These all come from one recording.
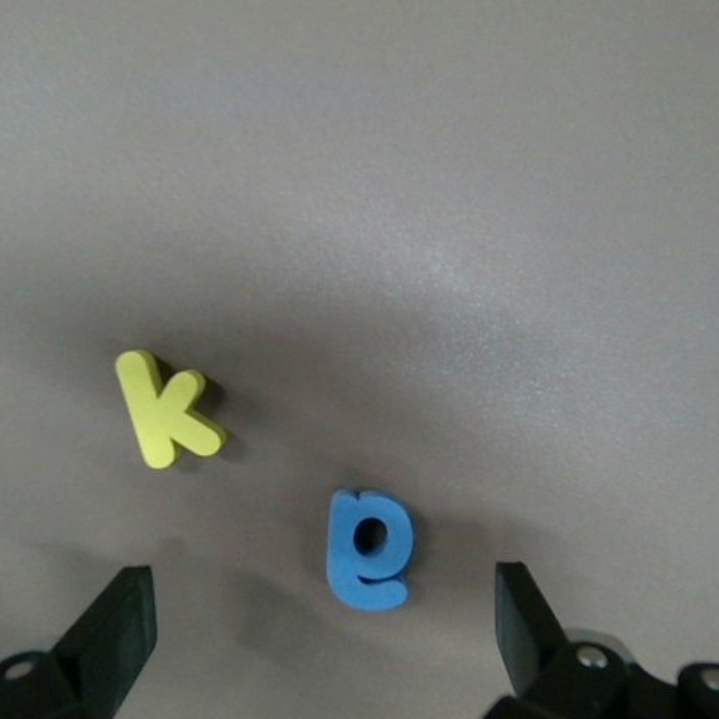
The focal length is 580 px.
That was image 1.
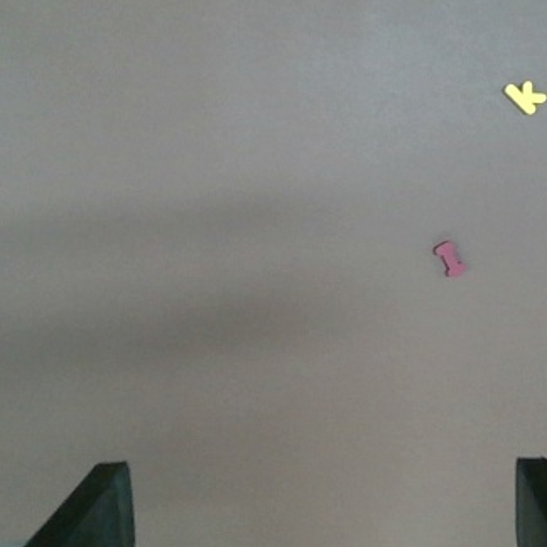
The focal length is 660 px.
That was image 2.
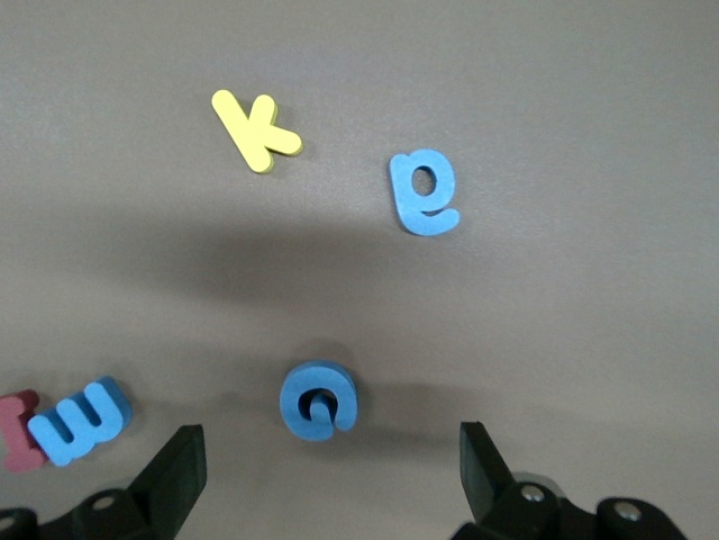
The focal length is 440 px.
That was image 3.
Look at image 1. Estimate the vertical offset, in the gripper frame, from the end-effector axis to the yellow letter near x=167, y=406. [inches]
up by 1.9 in
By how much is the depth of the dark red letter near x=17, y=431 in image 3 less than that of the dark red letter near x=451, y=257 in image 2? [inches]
16.7 in
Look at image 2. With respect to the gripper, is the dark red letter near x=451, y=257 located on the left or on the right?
right
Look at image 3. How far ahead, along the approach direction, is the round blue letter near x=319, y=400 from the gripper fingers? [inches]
0.6 in
